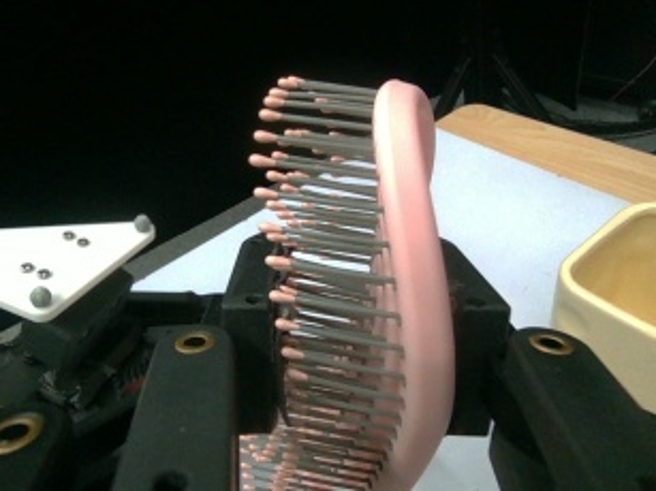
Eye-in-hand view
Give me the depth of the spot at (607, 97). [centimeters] About 152.3 cm.
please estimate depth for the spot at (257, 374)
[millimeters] The depth is 77 mm.
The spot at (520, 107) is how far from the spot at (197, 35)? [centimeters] Somewhere around 97.1 cm.
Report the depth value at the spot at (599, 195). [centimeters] The camera is 41.9 cm from the spot at (599, 195).
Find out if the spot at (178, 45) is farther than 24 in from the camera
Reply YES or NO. YES.
